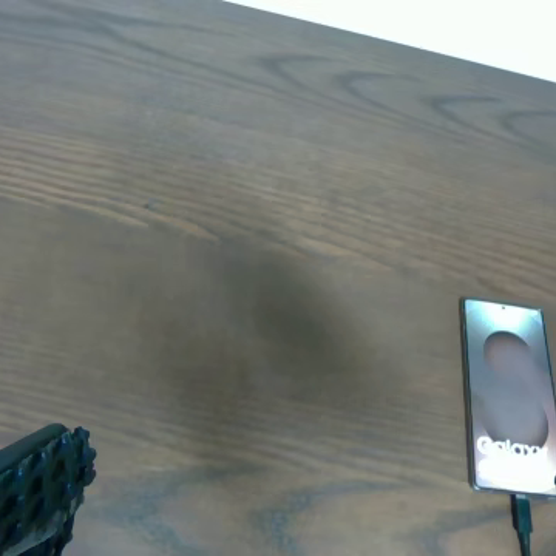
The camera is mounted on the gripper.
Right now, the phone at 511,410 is 0.35 metres from the gripper tips.
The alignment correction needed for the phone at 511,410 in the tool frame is 0.15 metres right and 0.20 metres down.
